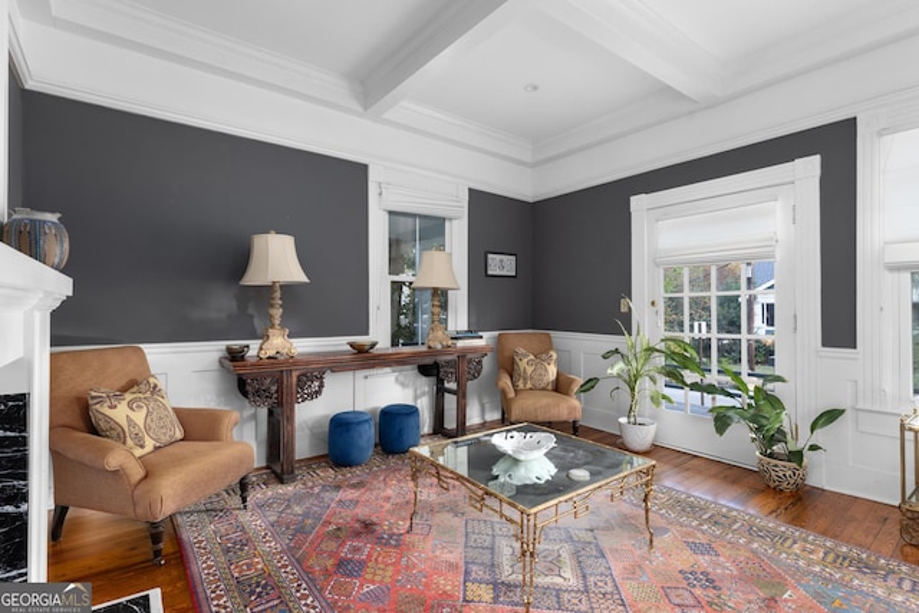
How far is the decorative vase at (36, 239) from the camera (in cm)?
176.4
